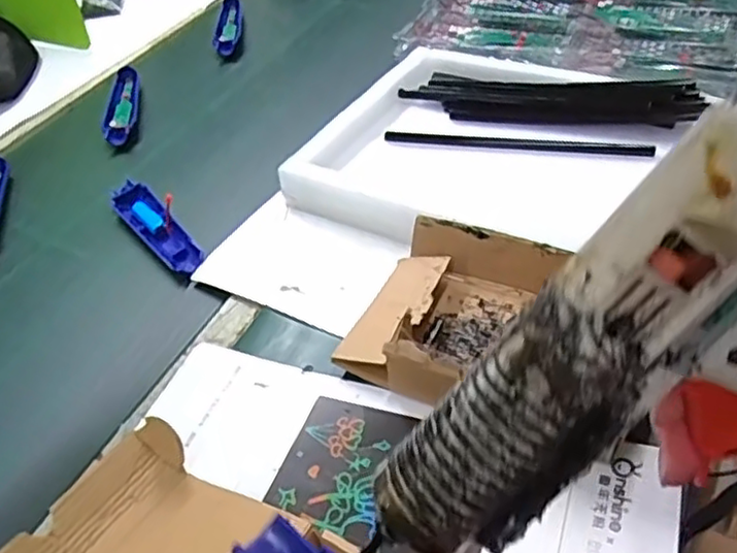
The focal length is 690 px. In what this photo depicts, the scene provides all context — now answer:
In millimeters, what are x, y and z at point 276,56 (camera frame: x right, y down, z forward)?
(-124, -300, 944)

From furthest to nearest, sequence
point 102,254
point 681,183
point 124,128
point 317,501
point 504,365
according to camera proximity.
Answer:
point 124,128
point 102,254
point 317,501
point 504,365
point 681,183

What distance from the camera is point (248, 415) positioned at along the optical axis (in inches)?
19.88

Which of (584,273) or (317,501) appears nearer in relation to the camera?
(584,273)

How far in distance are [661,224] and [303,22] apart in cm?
91.5

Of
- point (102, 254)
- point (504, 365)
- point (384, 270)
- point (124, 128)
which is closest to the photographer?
point (504, 365)

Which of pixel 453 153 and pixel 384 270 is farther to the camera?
pixel 453 153

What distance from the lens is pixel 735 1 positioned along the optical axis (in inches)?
32.76

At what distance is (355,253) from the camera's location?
619 millimetres

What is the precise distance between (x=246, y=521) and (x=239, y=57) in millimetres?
687

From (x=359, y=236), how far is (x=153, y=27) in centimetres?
59.6

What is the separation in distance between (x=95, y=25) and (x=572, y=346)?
1.00 metres

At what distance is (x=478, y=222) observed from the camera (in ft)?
2.44

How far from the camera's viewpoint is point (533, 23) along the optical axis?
853 mm

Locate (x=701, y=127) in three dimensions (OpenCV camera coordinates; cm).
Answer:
(8.9, -4.0, 18.0)

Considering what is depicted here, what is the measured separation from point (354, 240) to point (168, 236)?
17.7cm

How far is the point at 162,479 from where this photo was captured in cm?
46.3

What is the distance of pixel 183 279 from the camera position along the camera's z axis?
0.63m

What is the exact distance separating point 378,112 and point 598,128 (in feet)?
0.77

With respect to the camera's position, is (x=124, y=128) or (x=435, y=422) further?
(x=124, y=128)

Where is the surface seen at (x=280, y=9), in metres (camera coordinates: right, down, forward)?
(-0.131, -0.400, 1.042)

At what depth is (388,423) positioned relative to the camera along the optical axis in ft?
1.59

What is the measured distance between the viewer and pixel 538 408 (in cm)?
20.1
